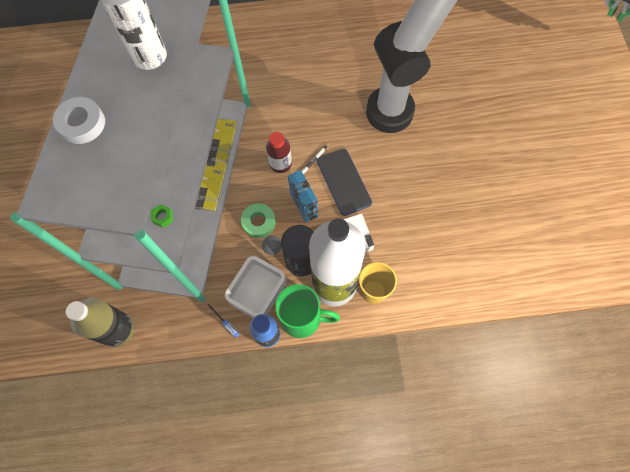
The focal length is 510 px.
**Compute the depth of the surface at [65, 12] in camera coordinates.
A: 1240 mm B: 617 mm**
A: 1240 mm

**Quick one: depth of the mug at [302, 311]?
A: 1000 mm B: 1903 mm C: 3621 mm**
A: 1000 mm

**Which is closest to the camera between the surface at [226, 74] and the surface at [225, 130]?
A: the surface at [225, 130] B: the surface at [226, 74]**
B: the surface at [226, 74]

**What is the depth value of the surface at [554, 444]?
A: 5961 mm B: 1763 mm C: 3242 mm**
B: 1763 mm

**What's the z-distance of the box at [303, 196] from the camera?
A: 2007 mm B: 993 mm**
B: 993 mm

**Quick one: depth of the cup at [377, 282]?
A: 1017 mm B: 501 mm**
A: 1017 mm

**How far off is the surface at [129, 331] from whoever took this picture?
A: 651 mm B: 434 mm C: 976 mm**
C: 976 mm

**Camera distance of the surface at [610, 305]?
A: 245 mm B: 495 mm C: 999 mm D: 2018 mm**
C: 999 mm

